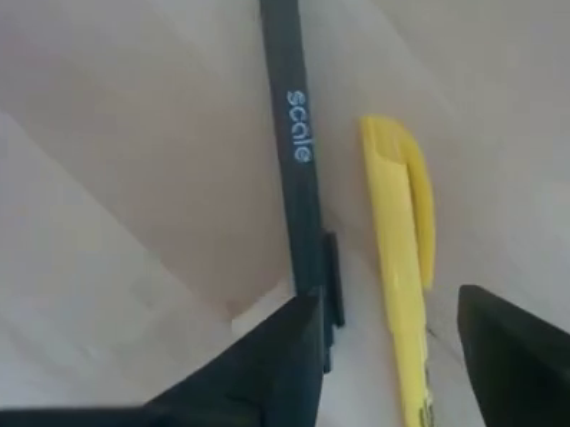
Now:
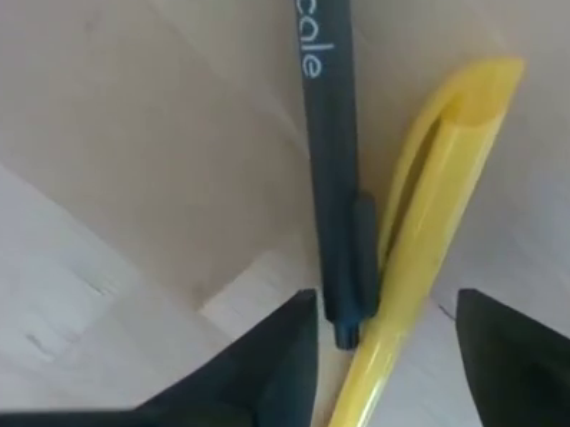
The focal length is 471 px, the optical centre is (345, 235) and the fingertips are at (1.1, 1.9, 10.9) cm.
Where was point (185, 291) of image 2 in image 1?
[222, 306]
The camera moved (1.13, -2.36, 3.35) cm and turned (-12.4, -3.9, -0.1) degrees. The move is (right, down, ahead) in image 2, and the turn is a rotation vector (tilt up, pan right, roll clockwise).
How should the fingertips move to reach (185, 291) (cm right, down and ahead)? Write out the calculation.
Same point in image 1: (222, 306)
Lens distortion: small
Without the rotation = (222, 306) rotated by (12.4, 3.9, 0.1) degrees = (257, 203)
Disparity in y = 203 - 291 = -88 px
Pixels from centre = 203 - 235 = -32 px
Depth = (focal length * move down - pixels from centre * move ahead) / disparity = (471 * (-2.36) - (-32) * 3.35) / (-88) = (-1111.56 - (-107.2)) / (-88) = -1004.36 / (-88) = 11.4 cm
Right of the camera = (x - centre x) * depth / focal length = (185 - 345) * 11.4 / 471 = -3.9 cm
Down from the camera = (y - centre y) * depth / focal length = (291 - 235) * 11.4 / 471 = 1.4 cm
Offset = (right, down, depth) - fingertips = (-3.9, 1.4, 11.4) - (1.1, 1.9, 10.9) = (-5.0, -0.5, 0.5) cm
Between the fingers? maybe
